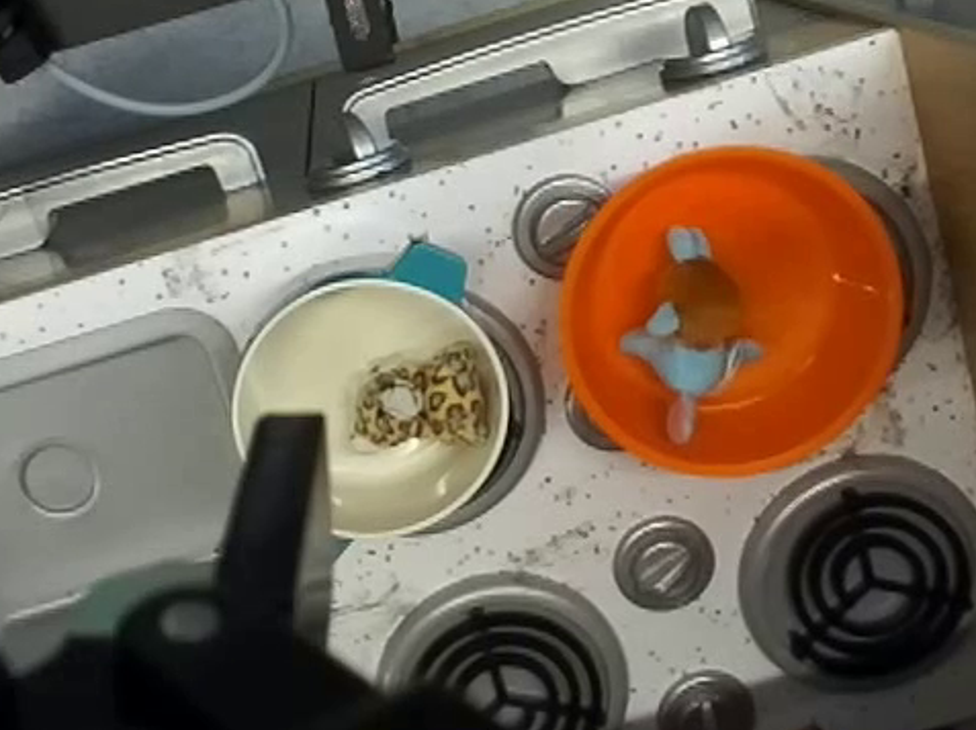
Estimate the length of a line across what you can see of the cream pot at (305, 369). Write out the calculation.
True span ~ 12.6 cm
Opposite edges: (321, 284), (425, 529)
Apparent span = sqrt((425 - 321)**2 + (529 - 284)**2) = 266 px
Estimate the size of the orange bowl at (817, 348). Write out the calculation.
True span ~ 15.9 cm
Opposite edges: (559, 311), (915, 311)
Apparent span = 915 - 559 = 356 px
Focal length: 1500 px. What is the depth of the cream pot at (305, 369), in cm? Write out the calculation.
Distance = focal length * true span / apparent span = 1500 * 12.6 / 266 = 71.1 cm
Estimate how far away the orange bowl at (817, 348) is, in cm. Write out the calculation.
Distance = focal length * true span / apparent span = 1500 * 15.9 / 356 = 67.0 cm
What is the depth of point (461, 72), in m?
0.857
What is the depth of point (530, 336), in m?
0.755
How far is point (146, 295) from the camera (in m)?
0.738
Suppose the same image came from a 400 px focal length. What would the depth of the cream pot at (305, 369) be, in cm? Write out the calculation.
Distance = focal length * true span / apparent span = 400 * 12.6 / 266 = 18.9 cm
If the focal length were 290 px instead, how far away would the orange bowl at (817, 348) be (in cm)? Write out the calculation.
Distance = focal length * true span / apparent span = 290 * 15.9 / 356 = 13.0 cm
